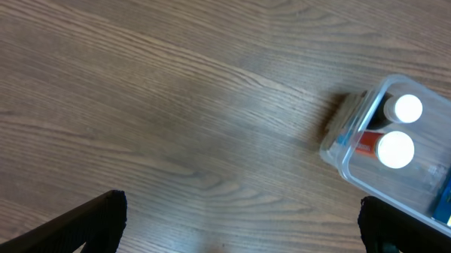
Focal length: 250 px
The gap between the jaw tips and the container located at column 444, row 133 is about 0.421 m.
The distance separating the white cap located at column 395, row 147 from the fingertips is 0.191 m.
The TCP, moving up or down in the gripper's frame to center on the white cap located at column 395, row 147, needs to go 0.050 m down.
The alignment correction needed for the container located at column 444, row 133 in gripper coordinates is 0.314 m right and 0.113 m down.
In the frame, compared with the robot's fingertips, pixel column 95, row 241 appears lower.
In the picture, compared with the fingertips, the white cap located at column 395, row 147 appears higher.
